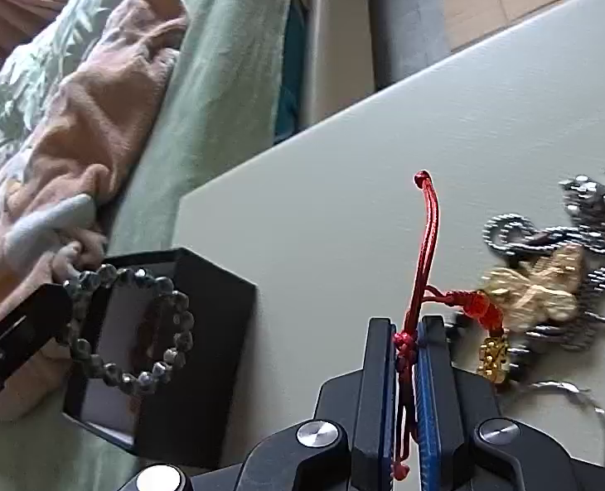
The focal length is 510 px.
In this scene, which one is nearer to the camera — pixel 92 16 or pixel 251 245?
pixel 251 245

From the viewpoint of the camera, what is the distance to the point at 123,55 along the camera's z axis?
574 millimetres

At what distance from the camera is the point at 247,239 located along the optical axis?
1.099ft

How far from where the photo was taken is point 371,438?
78mm

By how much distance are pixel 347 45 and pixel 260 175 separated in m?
0.563

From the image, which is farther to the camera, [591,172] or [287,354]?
[287,354]

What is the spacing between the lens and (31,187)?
1.766ft

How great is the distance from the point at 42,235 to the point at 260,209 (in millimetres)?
268

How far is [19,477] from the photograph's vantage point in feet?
1.563

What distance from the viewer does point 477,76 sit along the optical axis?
10.03 inches

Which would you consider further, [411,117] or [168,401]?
[411,117]

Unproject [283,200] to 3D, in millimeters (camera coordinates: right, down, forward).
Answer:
(-12, -28, 325)

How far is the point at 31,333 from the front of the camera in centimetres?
17.4

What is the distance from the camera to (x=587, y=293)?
0.173 meters

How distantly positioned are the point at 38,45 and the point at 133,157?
88.5cm

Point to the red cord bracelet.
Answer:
(419, 271)

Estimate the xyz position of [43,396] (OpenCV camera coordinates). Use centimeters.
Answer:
(-27.0, 15.5, 46.1)

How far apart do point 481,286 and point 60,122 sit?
0.533 m
